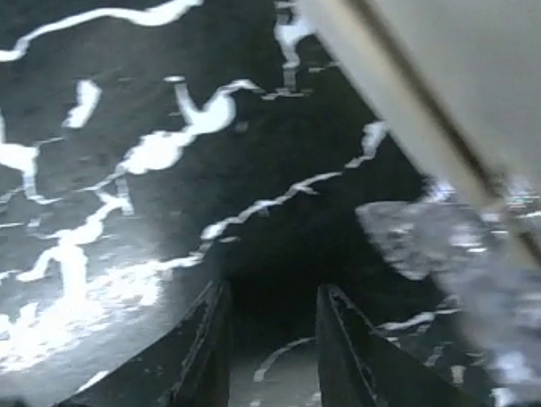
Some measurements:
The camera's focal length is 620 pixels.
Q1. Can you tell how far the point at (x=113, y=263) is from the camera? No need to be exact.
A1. 15cm

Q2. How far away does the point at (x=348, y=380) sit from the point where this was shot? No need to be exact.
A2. 9cm

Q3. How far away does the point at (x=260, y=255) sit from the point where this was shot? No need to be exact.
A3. 15cm

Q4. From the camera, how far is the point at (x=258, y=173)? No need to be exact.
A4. 15cm

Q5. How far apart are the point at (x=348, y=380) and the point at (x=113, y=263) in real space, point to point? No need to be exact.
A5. 8cm

